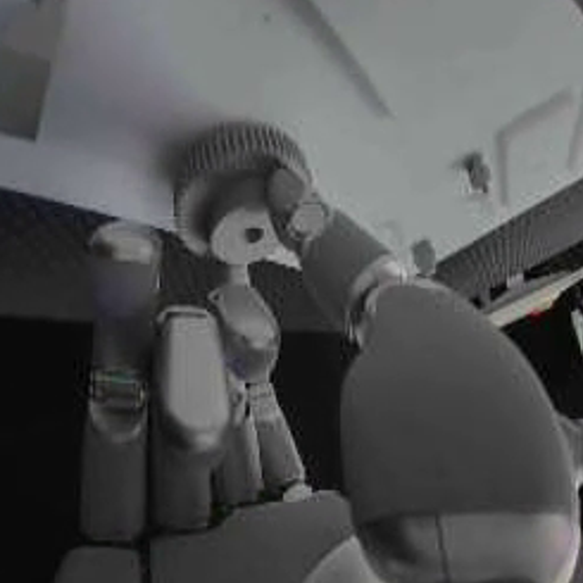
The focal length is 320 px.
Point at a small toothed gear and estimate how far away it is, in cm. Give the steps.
Location: (236, 158)
Endpoints: (177, 220), (283, 135)
Apparent size = √((283 - 177)² + (220 - 135)²) = 136 px
Real size ≈ 5.0 cm
Depth = focal length · real size / apparent size = 320 · 5.0 / 136 = 11.8 cm
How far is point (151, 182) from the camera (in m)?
0.122
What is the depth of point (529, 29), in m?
0.093
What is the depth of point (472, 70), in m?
0.108
